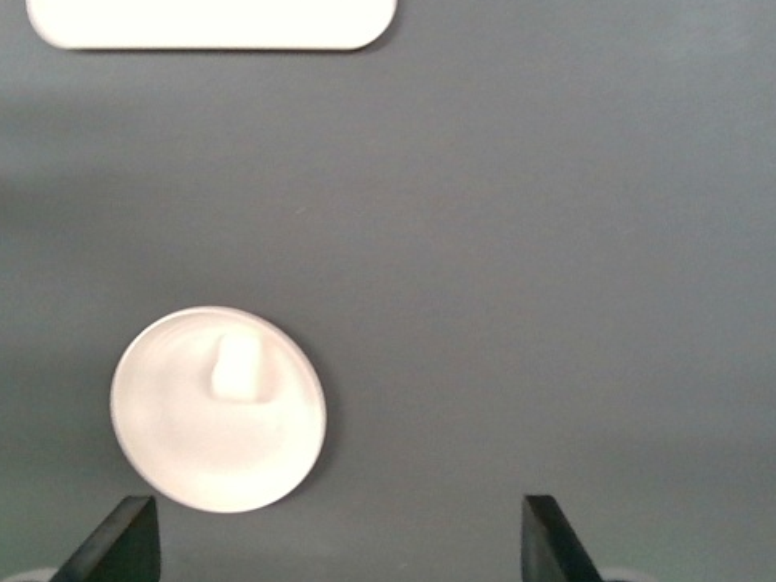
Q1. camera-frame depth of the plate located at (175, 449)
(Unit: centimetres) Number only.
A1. 59.5

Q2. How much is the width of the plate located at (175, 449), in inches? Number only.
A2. 7.9

